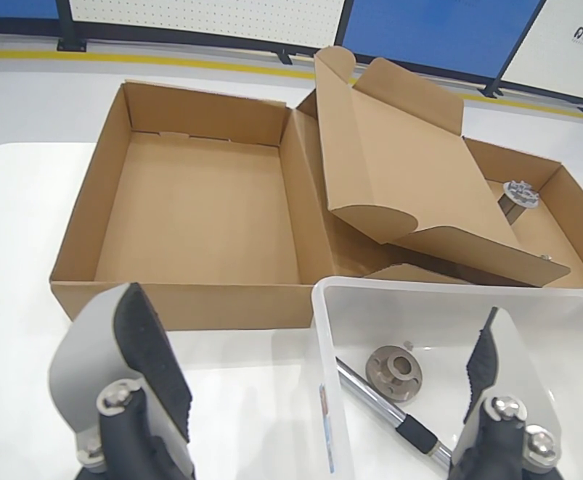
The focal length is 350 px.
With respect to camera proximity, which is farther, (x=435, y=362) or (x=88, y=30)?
(x=88, y=30)

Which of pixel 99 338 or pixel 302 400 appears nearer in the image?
pixel 99 338

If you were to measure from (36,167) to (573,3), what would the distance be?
3.222m

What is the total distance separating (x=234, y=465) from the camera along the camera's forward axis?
257 millimetres

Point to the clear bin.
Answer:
[459, 288]

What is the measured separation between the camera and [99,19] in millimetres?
1801

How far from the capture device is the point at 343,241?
1.163ft

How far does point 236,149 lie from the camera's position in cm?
53.6

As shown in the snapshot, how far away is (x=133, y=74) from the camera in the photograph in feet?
6.068

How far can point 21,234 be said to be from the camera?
37.1 centimetres

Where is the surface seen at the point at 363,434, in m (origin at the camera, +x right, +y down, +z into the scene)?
(0.066, 0.176, 0.292)

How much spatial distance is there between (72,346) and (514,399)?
11.2cm

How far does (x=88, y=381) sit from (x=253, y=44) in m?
2.299

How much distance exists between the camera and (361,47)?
7.331ft

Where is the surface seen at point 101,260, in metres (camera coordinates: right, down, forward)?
(-0.198, 0.021, 0.361)

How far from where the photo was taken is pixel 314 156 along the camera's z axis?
0.443 m

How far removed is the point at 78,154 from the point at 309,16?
1.966 m

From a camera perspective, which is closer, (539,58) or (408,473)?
(408,473)
